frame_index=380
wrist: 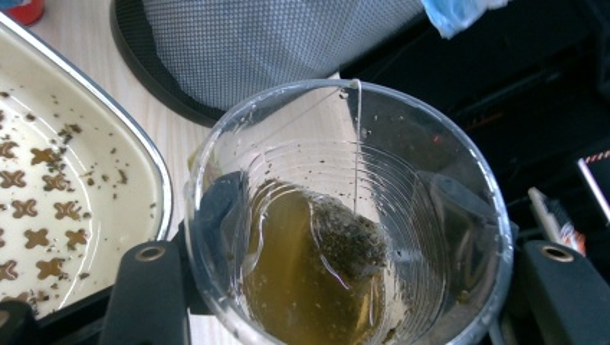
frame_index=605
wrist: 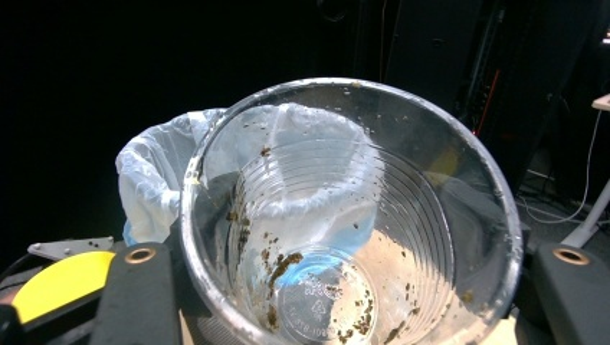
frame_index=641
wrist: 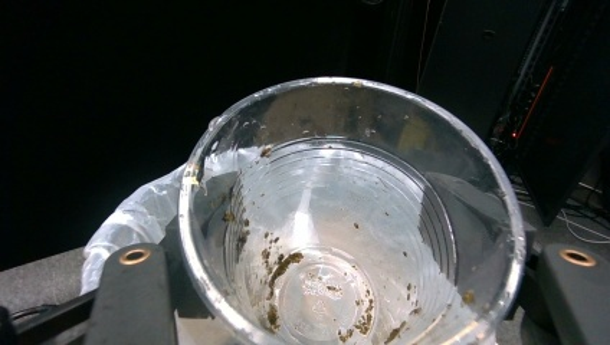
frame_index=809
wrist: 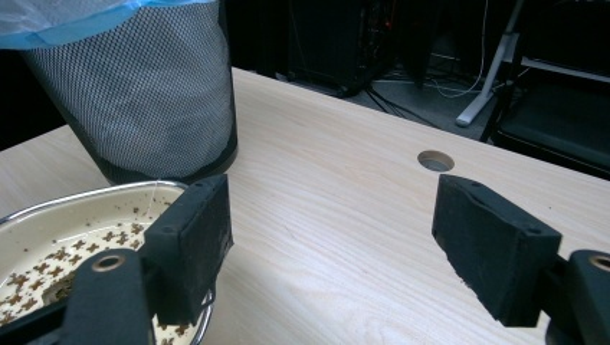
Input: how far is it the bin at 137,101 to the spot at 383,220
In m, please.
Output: 0.29
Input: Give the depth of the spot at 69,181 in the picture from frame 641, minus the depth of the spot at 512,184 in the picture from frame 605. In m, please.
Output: -0.89
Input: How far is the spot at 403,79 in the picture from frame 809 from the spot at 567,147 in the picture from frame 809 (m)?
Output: 1.44
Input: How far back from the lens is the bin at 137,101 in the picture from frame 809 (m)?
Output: 0.32
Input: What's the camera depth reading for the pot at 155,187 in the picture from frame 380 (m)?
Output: 0.12
